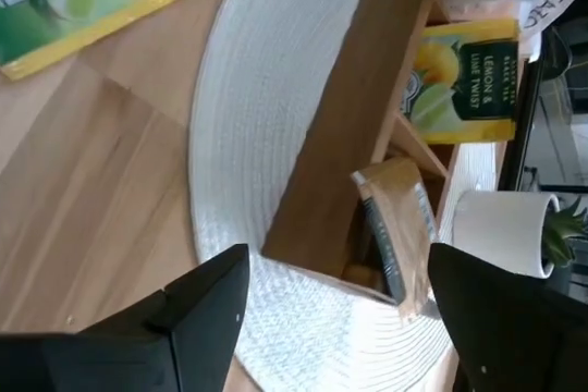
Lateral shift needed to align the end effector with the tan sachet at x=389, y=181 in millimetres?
right by 24 mm
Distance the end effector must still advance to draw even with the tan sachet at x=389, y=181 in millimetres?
52 mm
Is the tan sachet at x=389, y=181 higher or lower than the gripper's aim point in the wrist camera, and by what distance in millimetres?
up by 8 mm
